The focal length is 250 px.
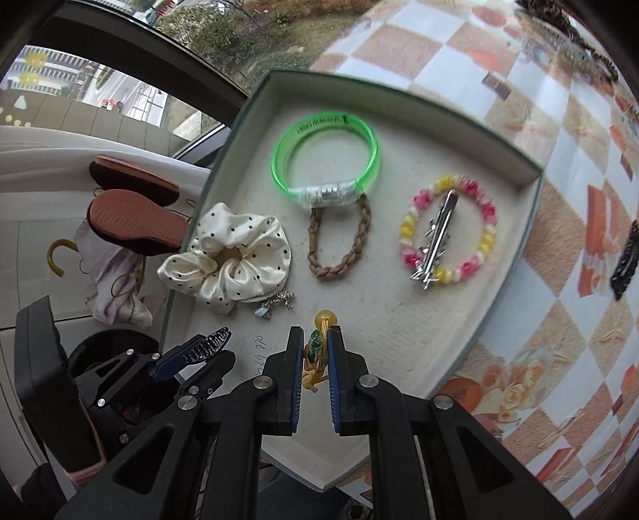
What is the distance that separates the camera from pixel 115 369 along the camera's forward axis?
13.5 centimetres

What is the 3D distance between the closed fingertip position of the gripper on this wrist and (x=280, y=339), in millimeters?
68

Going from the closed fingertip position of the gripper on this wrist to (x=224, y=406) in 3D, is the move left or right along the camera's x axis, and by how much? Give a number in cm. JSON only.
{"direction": "left", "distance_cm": 3.0}

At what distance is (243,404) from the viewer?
0.208 ft

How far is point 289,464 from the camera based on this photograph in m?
0.17

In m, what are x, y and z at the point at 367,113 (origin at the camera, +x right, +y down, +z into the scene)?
(0.041, -0.121, 0.155)

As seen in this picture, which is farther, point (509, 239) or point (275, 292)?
point (275, 292)

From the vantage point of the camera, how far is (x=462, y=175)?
13.5 centimetres

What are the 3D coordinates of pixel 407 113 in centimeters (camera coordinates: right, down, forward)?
(6.5, -10.9, 13.2)

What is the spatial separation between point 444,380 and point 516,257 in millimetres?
82

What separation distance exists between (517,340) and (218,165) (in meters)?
0.26

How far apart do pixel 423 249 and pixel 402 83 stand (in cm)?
13.7

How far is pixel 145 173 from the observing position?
41.1cm

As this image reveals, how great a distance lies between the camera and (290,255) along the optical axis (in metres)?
0.18

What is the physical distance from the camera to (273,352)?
0.632 ft

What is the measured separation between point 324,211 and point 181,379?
0.21 meters

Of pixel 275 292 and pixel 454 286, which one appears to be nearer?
pixel 454 286

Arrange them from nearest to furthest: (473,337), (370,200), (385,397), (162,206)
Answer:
(385,397), (473,337), (370,200), (162,206)

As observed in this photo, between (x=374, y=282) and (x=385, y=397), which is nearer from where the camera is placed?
(x=385, y=397)

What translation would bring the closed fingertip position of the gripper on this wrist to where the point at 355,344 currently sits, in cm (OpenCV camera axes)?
(2.9, 1.4, 3.9)

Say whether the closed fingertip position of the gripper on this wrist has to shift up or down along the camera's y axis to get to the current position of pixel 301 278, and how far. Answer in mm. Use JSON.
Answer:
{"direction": "up", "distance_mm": 33}

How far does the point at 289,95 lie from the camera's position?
0.17 metres

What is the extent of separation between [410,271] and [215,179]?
0.527 ft

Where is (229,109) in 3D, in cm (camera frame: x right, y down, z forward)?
(-22.4, -43.9, 52.3)

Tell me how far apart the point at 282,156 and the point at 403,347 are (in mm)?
164

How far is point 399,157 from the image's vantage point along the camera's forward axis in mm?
149

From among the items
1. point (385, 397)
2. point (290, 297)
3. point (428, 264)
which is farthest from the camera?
point (290, 297)
